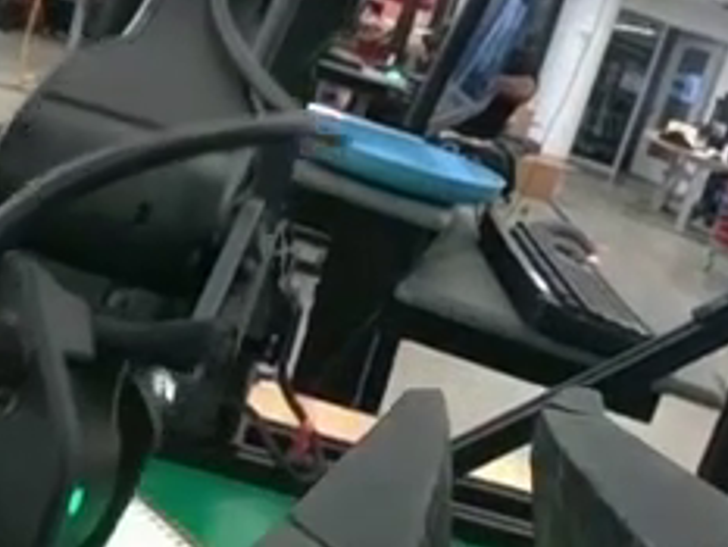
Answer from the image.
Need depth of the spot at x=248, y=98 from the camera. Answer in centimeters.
31.9 cm

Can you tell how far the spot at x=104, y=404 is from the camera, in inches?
9.8 in

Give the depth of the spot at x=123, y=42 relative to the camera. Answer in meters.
0.312 m

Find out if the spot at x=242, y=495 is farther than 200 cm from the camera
no

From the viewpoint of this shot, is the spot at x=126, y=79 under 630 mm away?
yes

